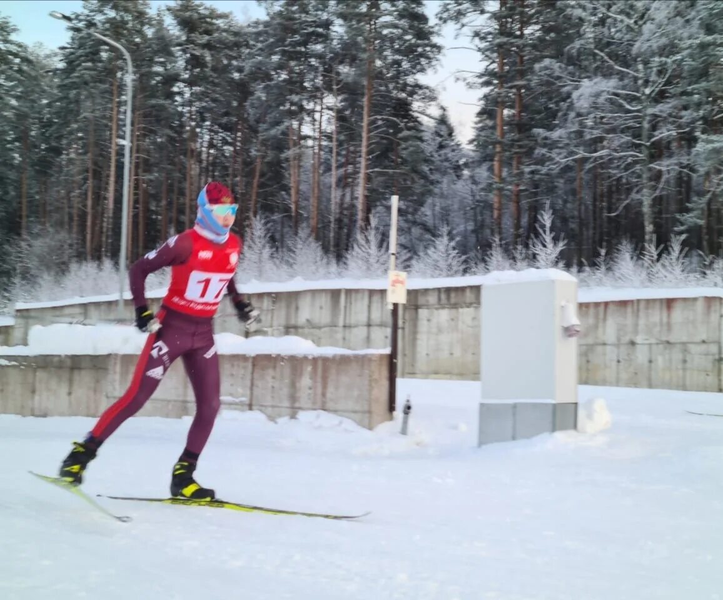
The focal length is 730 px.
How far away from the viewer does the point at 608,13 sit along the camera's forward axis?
26.2m

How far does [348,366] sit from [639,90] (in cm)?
2168

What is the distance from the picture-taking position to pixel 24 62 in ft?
153

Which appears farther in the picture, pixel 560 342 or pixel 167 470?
pixel 560 342

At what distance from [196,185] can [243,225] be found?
6045 millimetres

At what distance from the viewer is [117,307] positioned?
25484 mm

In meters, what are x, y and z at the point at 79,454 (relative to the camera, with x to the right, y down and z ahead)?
(-1.88, 1.03, 4.88)

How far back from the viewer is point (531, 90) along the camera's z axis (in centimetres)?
2942

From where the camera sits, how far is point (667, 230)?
107 feet

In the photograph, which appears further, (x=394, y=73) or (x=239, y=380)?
(x=394, y=73)

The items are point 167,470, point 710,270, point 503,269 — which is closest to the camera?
point 167,470

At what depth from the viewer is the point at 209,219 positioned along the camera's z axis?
5.21 metres

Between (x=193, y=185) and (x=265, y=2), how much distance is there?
13.0 m

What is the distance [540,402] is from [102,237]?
4033cm

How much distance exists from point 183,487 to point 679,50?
25853mm

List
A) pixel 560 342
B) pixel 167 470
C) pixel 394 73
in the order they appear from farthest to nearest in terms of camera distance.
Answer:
pixel 394 73 → pixel 560 342 → pixel 167 470

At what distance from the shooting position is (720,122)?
84.9ft

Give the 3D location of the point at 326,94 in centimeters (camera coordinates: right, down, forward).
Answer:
(-166, -985, 3494)

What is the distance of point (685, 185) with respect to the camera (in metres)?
31.7

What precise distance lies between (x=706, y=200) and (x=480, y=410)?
775 inches

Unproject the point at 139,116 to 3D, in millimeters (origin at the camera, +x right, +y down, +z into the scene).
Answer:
(-12230, -10126, 40312)

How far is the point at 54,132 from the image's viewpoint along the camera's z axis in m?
46.2

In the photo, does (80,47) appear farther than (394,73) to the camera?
Yes
